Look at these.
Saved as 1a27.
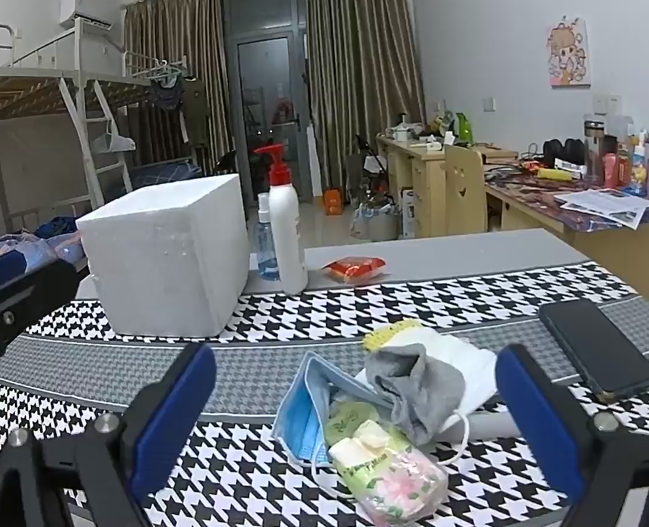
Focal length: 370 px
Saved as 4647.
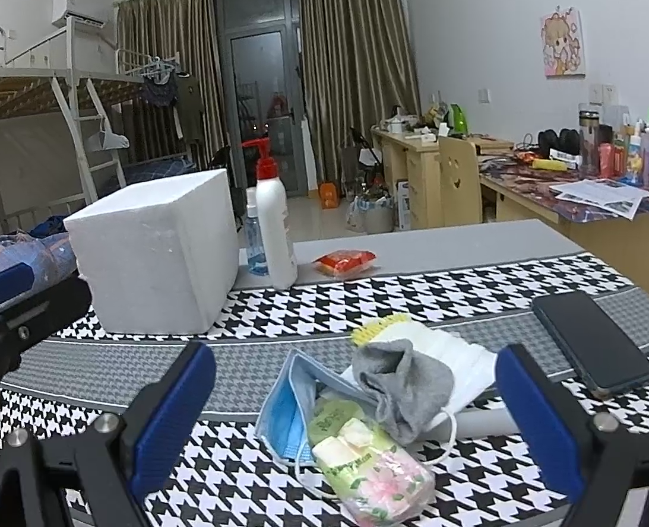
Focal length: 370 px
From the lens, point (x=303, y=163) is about four hundred one centimetres away.
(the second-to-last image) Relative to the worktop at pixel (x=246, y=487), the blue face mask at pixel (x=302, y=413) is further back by four centimetres.
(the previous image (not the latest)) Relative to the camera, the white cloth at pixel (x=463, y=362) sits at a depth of twenty-nine centimetres.
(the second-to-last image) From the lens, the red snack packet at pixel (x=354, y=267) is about fifty centimetres away.
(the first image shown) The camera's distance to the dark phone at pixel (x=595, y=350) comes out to twenty-seven centimetres.
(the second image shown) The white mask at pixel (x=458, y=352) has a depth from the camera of twenty-nine centimetres.
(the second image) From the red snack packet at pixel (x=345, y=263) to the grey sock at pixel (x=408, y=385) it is twenty-eight centimetres.
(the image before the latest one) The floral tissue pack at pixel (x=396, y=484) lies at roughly nineteen centimetres from the camera.
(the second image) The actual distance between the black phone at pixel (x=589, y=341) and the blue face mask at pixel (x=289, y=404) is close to twenty-eight centimetres.
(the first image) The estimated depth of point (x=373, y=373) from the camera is twenty-nine centimetres.
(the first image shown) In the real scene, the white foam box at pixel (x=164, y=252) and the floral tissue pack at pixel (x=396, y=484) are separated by thirty-two centimetres, point to point.
